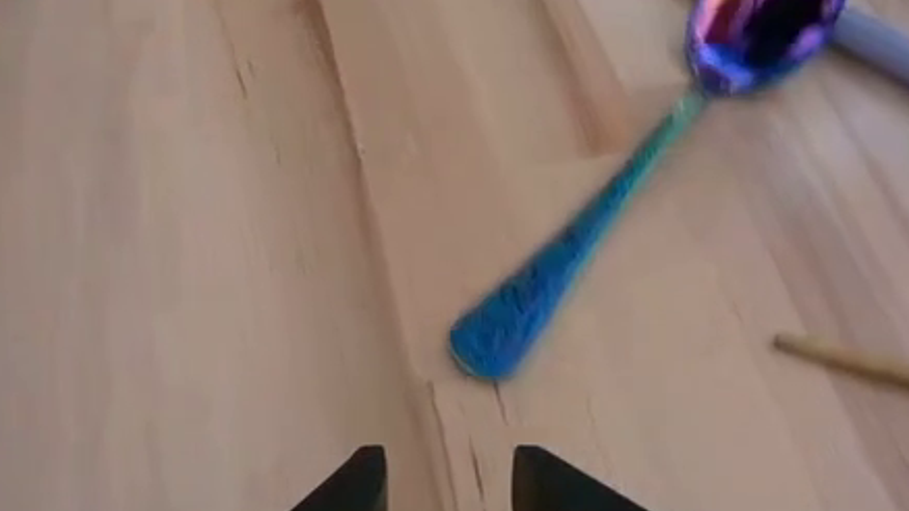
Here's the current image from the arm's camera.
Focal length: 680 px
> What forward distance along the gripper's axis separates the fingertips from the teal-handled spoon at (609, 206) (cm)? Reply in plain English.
10.9 cm more.
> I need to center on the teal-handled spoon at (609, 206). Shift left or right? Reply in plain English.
right
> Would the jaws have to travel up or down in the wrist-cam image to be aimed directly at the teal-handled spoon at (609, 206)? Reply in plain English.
I'd say up.
